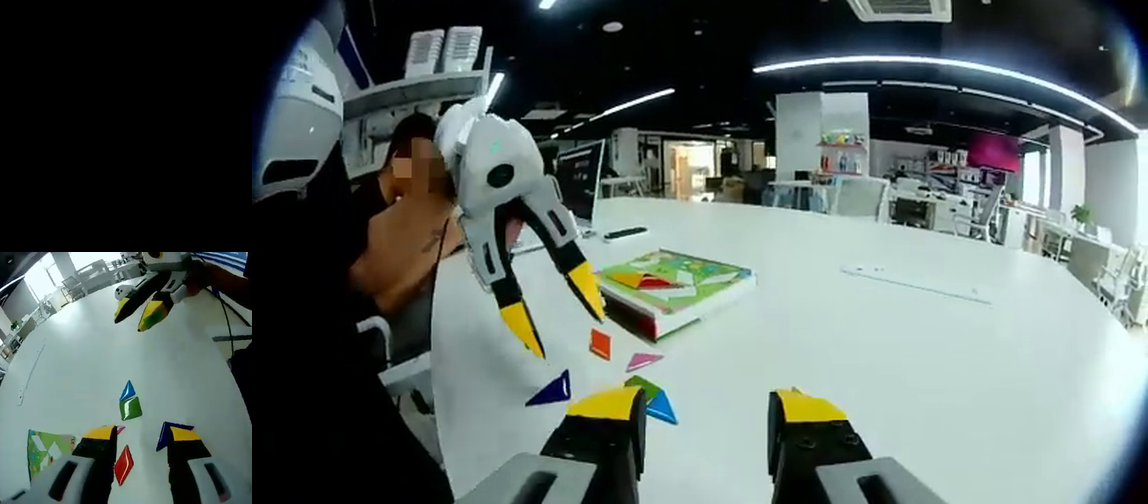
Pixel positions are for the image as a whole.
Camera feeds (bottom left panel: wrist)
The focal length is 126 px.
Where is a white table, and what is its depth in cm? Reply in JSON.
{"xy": [75, 355], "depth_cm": 31.6}
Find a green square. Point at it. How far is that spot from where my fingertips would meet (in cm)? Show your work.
Where the fingertips would meet: at (135, 419), depth ≈ 12.4 cm
Green square: at (130, 408), depth ≈ 19.0 cm
Ahead = object depth - fingertip depth = 19.0 - 12.4 = 6.6 cm
Right of the fingertips ≈ -1.0 cm
Down from the fingertips ≈ 0.8 cm
Straight-line distance = sqrt(ahead^2 + right^2 + down^2) = sqrt(6.6^2 + (-1.0)^2 + 0.8^2) = 6.7 cm
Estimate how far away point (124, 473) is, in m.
0.133
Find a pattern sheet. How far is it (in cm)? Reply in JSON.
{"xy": [48, 447], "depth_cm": 15.5}
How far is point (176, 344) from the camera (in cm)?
23.8
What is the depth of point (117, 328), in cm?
32.6
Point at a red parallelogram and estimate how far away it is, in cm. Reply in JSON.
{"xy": [123, 465], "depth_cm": 14.1}
